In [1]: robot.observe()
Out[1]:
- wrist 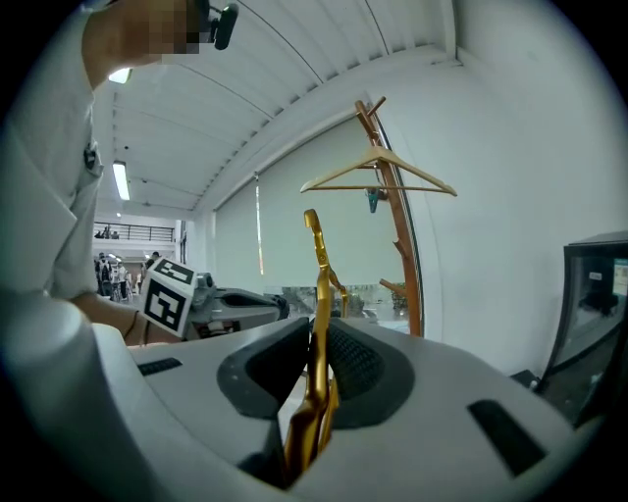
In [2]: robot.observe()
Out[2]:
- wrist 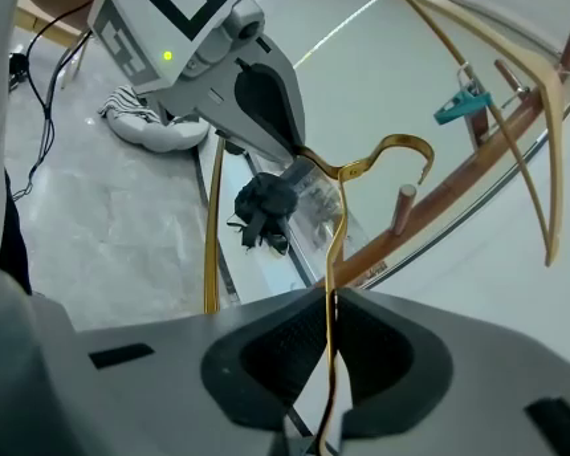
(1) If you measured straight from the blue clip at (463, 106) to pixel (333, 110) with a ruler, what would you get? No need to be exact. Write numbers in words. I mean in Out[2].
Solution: one hundred twenty-seven centimetres
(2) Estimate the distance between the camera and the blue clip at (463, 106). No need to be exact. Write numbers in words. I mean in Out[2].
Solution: thirteen centimetres
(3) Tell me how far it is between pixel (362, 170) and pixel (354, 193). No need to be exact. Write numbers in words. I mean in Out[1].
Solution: twenty-three centimetres
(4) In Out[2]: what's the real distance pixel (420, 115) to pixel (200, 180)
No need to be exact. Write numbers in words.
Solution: one hundred eighty centimetres
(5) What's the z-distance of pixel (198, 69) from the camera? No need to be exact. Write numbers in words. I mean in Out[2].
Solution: eleven centimetres
